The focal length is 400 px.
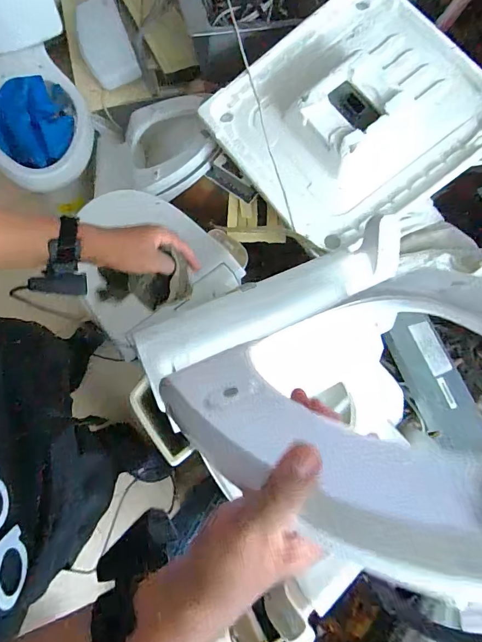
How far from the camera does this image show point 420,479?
250 millimetres

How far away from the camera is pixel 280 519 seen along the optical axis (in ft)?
0.857

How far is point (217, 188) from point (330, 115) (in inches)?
15.87

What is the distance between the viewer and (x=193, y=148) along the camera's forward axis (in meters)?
1.184

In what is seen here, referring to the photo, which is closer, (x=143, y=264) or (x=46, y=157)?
(x=143, y=264)

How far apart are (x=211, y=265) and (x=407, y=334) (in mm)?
502

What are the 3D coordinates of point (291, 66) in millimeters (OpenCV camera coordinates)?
(143, -737, 1053)

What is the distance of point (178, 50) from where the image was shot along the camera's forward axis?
1.327 m

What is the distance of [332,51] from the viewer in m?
1.056

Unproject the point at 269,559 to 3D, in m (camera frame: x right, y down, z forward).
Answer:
(0.014, 0.141, 0.273)

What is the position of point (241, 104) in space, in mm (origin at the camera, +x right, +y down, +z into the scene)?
(1, -642, 1082)

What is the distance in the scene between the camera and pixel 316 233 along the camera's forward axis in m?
1.119

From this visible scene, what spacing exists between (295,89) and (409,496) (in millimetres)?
1122

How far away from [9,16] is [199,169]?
0.894m

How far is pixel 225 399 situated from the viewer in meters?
0.363

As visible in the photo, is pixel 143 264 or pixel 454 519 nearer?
pixel 454 519

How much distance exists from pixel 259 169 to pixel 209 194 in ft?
0.725

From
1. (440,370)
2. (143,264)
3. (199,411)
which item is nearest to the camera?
(199,411)

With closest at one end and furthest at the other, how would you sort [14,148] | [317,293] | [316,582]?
[317,293] < [316,582] < [14,148]

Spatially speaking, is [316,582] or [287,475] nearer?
[287,475]

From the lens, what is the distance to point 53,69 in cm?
131.8

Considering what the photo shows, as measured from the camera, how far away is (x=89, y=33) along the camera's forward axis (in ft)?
4.647

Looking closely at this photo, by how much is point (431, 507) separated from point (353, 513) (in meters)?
0.039
